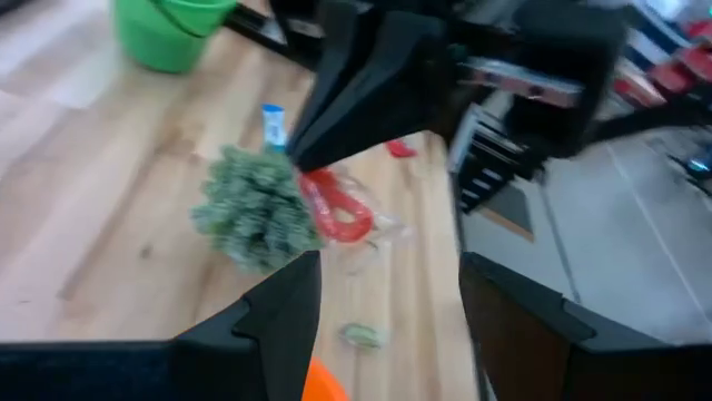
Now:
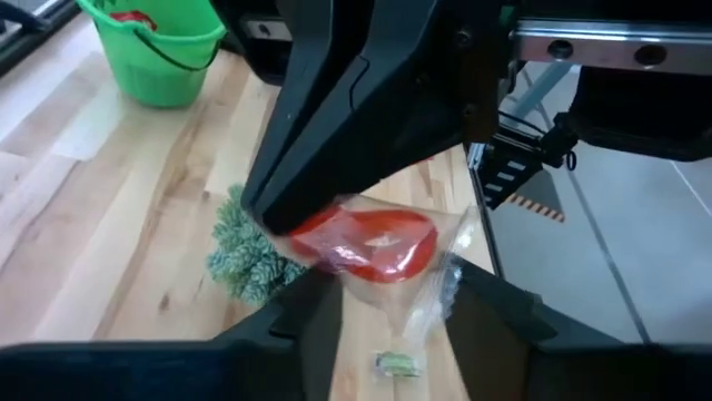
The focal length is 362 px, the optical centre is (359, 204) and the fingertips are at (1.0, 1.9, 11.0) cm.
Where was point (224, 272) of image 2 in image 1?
[209, 221]
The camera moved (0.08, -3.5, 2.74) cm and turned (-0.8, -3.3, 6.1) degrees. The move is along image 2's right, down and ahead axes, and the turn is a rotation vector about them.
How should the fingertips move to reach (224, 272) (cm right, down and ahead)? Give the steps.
Match in image 1: (209, 221)
Lens distortion: small
Without the rotation = (209, 221) rotated by (0.8, 3.3, -6.1) degrees = (235, 230)
Disparity in y = 230 - 272 = -42 px
Pixels from centre = 230 - 204 = 26 px
Depth = (focal length * move down - pixels from centre * move ahead) / disparity = (362 * (-3.5) - 26 * 2.74) / (-42) = (-1267 - 71.24) / (-42) = -1338.24 / (-42) = 31.9 cm
Right of the camera = (x - centre x) * depth / focal length = (224 - 359) * 31.9 / 362 = -11.9 cm
Down from the camera = (y - centre y) * depth / focal length = (272 - 204) * 31.9 / 362 = 6.0 cm
Offset = (right, down, depth) - fingertips = (-11.9, 6.0, 31.9) - (1.0, 1.9, 11.0) = (-12.9, 4.1, 20.9) cm
Is that point where the fingertips would close? no
